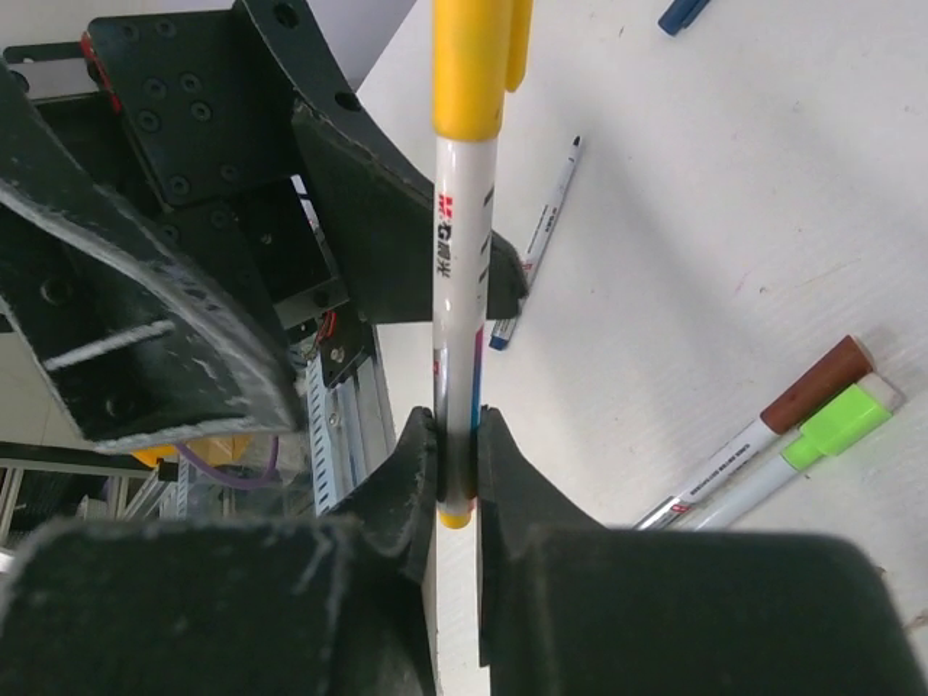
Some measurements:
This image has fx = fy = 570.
Say whether the arm needs to shift left or right to align with the green-capped pen at (841, 421). -> right
Sideways move to line up with the brown-capped pen at (819, 380), please. -> right 5.0 inches
Give the straight-line distance between the yellow cap and the tool tip. -> 3.6 inches
